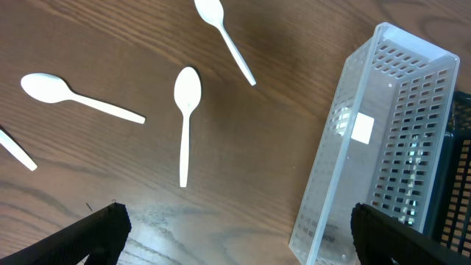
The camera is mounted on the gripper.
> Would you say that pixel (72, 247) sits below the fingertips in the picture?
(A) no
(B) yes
B
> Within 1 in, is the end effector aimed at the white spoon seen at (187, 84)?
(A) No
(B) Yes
A
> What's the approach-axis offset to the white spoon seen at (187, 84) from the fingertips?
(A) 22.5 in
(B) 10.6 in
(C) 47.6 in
B
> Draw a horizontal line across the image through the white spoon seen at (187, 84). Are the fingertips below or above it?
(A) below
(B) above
A
